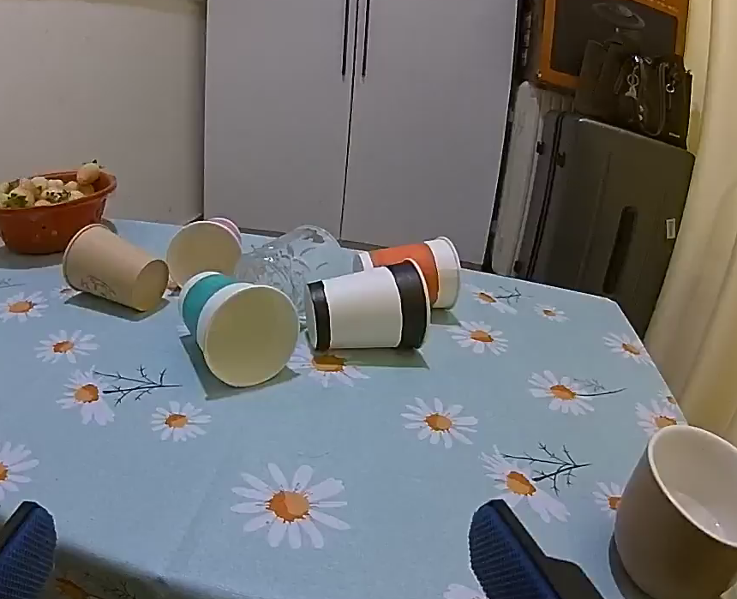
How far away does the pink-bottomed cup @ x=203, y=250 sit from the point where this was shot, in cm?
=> I'd say 48.2 cm.
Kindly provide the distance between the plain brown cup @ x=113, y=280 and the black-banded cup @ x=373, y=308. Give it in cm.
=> That's roughly 23.2 cm.
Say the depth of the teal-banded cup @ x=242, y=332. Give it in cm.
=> About 35.7 cm from the camera.
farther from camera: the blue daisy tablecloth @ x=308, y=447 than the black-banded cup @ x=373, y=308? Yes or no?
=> No.
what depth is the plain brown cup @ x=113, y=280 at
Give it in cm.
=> I'd say 43.3 cm.
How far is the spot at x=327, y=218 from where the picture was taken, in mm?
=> Close to 1809 mm.
